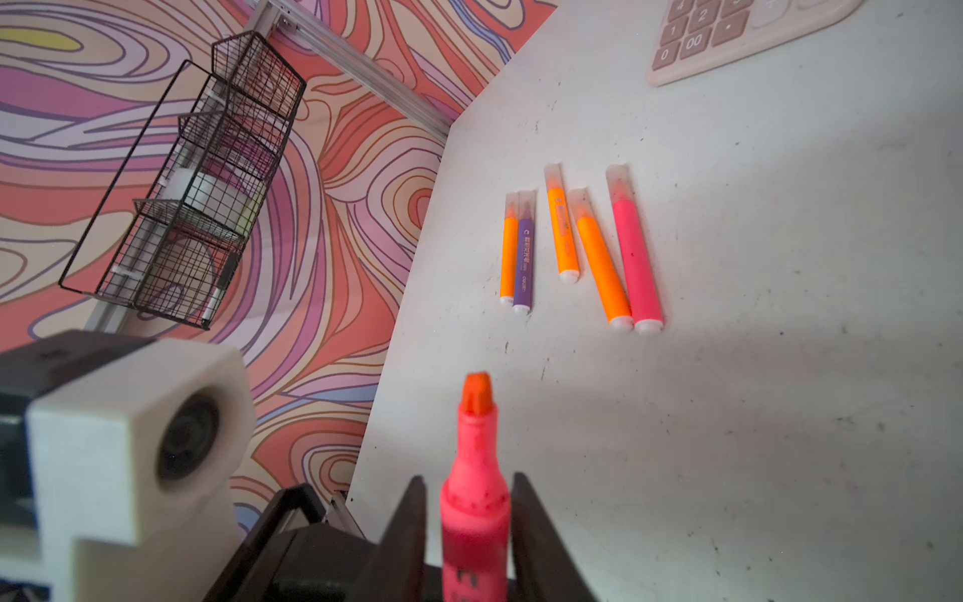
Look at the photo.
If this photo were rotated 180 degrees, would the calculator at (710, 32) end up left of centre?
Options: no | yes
yes
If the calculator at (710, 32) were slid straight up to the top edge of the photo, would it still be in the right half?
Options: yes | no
yes
